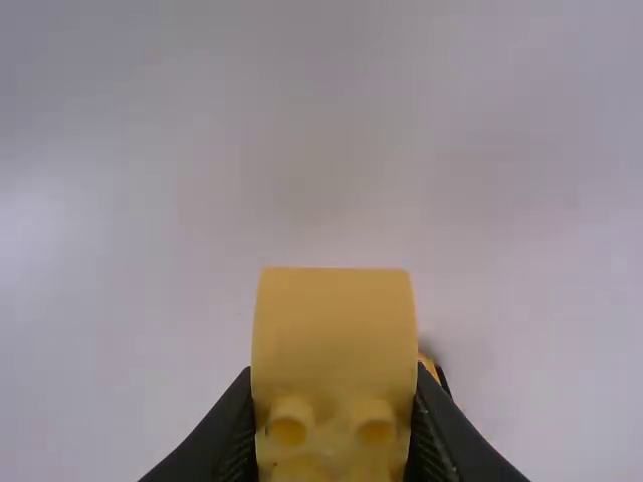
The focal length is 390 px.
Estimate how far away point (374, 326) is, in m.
0.077
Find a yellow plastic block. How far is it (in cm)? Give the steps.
Position in the image: (336, 336)
Edge pixels: (252, 375), (416, 375)
Size in the image = 416 - 252 = 164 px
True size ≈ 3.2 cm
Depth = focal length · true size / size in the image = 390 · 3.2 / 164 = 7.6 cm
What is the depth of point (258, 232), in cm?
15.3
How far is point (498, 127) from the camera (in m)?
0.138
